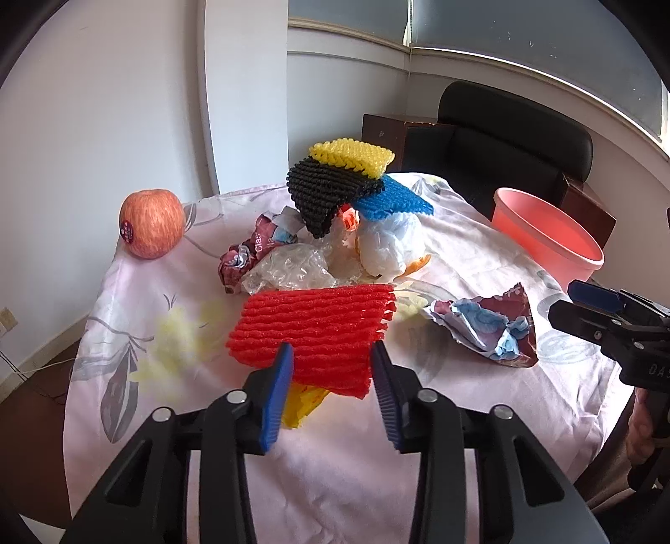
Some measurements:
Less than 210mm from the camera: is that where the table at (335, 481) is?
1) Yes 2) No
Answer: 1) Yes
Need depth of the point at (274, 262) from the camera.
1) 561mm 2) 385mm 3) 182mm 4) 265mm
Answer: 3) 182mm
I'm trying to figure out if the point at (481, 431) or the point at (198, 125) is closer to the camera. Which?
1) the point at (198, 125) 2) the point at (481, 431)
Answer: 2) the point at (481, 431)
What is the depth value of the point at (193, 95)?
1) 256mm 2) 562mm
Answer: 2) 562mm
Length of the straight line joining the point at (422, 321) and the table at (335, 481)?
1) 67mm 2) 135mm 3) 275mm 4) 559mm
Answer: 2) 135mm
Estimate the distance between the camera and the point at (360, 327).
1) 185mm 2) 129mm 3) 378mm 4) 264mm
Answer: 2) 129mm
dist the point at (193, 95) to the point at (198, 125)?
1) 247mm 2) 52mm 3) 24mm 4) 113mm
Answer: 4) 113mm
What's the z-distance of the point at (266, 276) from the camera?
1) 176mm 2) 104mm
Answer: 1) 176mm
